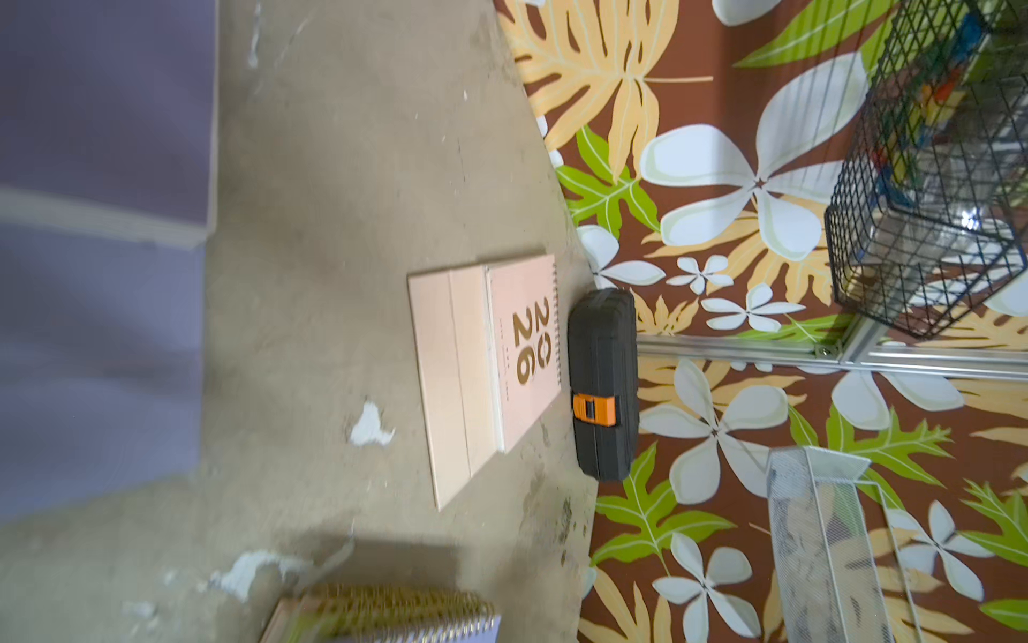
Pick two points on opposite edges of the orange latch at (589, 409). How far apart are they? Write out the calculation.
Real size: about 5.6 cm
Edges: (572, 408), (615, 412)
Size in the image = sqrt((615 - 572)^2 + (412 - 408)^2) = 43 px
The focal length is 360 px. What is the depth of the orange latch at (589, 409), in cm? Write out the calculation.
Depth = focal length * real size / size in the image = 360 * 5.6 / 43 = 46.9 cm
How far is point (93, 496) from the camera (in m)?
0.11
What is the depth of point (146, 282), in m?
0.12
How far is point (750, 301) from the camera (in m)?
0.59
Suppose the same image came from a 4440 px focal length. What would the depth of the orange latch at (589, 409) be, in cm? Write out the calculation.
Depth = focal length * real size / size in the image = 4440 * 5.6 / 43 = 578.2 cm
